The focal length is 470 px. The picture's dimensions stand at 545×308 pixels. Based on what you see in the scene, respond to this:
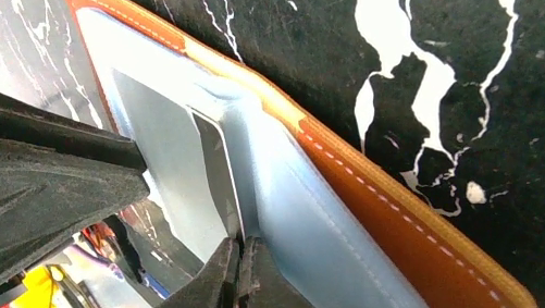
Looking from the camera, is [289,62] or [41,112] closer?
[289,62]

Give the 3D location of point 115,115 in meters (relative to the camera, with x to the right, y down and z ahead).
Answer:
(-0.057, -0.014, 0.173)

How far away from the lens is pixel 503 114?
77mm

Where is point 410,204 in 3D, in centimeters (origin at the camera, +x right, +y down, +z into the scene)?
(2.8, 1.0, 9.5)

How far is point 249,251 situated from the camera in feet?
0.41

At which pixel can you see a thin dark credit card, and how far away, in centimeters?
[215, 177], 13.4 centimeters

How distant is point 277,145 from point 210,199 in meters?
0.04

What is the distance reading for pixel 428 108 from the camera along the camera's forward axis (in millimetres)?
86

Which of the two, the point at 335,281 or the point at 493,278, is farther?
the point at 335,281

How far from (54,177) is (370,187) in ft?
0.35

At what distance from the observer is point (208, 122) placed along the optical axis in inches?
4.67

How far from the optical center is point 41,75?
263 mm

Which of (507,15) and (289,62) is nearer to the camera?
(507,15)

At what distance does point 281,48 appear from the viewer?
107mm

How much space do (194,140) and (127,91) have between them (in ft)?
0.11

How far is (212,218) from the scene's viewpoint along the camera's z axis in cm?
15.4

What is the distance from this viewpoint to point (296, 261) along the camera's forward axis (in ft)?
0.41

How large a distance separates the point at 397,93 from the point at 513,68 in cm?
2.2
